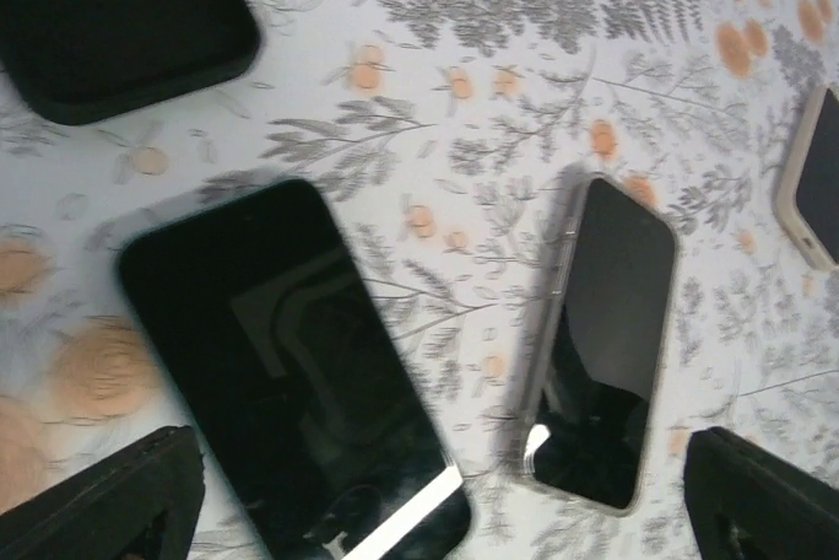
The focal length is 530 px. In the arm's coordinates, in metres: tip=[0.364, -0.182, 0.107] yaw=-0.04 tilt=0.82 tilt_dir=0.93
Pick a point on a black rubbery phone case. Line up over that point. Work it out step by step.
Black rubbery phone case: pixel (108, 38)
Spot straight below the gripper: (301, 424)
Error right in the image: about -0.066 m
Error up in the image: about 0.116 m
Image right, in the arm's axes = (cos(yaw), sin(yaw)) = (cos(-0.04), sin(-0.04)) = (0.999, -0.040)
Image up, in the arm's axes = (-sin(yaw), cos(yaw)) = (0.040, 0.999)
Move = error right * image right + error up * image up = -0.066 * (0.999, -0.040) + 0.116 * (0.040, 0.999) = (-0.061, 0.119) m
Target = tip + move = (0.364, -0.182) + (-0.061, 0.119) = (0.303, -0.063) m
Length of the move = sqrt((-0.061)^2 + 0.119^2) = 0.134 m
Already lined up (within 0.02 m)? 0.134 >= 0.02, so no
